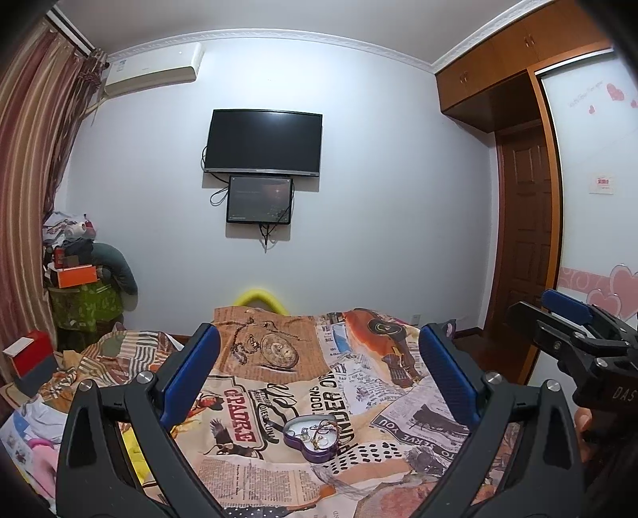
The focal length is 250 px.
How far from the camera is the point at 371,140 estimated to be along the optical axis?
62.82 inches

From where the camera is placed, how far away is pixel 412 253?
69.43 inches

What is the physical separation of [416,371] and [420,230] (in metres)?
1.313

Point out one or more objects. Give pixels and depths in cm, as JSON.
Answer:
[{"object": "bed", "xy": [359, 382], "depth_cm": 53.9}]

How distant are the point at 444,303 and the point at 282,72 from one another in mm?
2263

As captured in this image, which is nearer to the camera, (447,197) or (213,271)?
(213,271)

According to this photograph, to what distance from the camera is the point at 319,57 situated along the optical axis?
1.433 m

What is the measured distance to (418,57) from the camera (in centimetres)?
147.8

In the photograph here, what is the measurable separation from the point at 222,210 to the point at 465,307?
85.47 inches

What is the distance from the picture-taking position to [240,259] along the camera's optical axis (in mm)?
1515

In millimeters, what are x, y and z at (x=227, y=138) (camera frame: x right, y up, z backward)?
(-578, 742, -1329)

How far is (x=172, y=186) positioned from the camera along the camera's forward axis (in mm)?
1357

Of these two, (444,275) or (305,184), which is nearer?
(305,184)

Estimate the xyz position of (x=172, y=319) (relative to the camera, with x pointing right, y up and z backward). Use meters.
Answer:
(-1.024, -0.436, -1.449)

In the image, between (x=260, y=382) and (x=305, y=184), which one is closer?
(x=260, y=382)

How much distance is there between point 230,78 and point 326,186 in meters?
1.092

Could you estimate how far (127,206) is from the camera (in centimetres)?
128.8

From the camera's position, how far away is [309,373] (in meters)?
0.677
